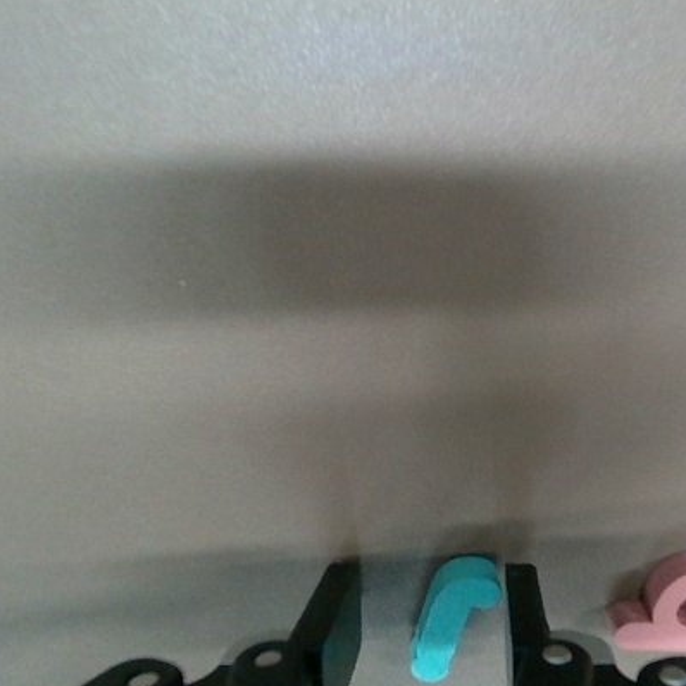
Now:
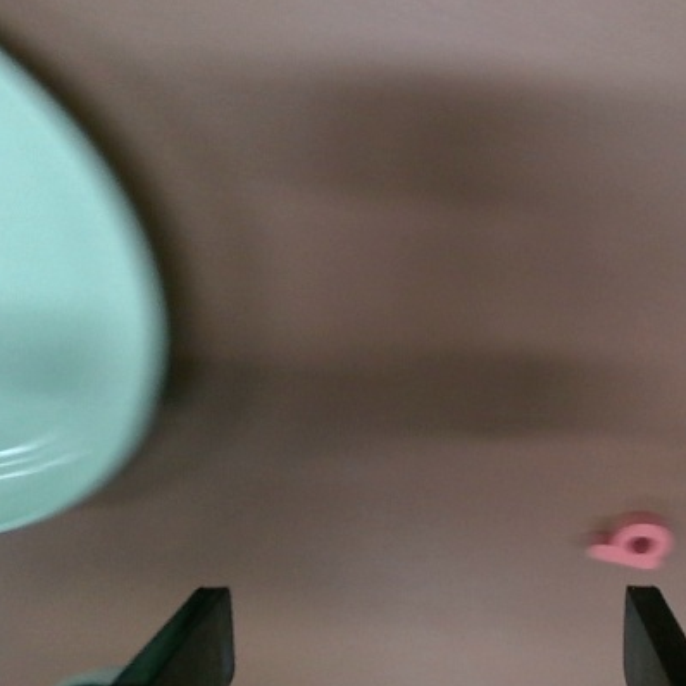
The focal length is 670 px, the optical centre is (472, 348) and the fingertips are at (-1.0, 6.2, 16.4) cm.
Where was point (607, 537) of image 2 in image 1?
[645, 608]
